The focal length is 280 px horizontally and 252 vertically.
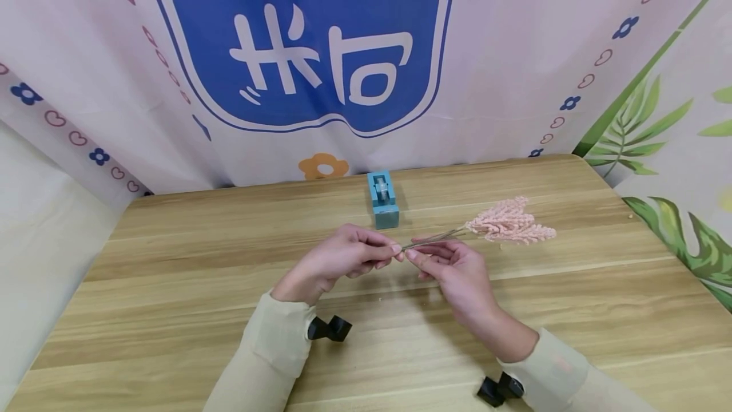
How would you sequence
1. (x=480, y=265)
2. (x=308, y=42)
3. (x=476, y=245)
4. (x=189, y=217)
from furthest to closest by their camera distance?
(x=189, y=217) → (x=476, y=245) → (x=308, y=42) → (x=480, y=265)

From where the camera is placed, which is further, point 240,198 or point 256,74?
point 240,198

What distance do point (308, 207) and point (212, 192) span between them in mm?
228

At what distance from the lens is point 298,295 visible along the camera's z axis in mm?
304

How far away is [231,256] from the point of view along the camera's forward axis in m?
0.486

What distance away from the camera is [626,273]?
1.471 ft

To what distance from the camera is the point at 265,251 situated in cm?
49.1

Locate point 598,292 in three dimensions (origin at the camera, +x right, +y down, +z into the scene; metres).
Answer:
(0.347, 0.148, 0.427)

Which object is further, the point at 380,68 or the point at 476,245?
the point at 476,245

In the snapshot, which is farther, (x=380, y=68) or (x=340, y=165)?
(x=340, y=165)

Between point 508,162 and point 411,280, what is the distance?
386mm

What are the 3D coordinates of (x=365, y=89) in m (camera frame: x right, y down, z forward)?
(-0.014, -0.199, 0.419)

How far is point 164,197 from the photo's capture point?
59.8cm

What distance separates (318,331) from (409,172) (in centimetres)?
42.3

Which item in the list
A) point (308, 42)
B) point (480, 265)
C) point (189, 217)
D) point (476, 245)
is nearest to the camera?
point (480, 265)

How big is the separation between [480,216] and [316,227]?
0.981 ft

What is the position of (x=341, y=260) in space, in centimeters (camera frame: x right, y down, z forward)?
(-3.8, 6.8, 31.3)

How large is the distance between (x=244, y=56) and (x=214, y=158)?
25.1 centimetres

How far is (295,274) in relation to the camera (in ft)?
0.991

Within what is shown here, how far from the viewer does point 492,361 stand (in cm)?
37.0

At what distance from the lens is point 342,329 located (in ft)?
1.084

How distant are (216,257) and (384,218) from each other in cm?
30.6

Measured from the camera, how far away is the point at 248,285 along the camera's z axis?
0.449 meters
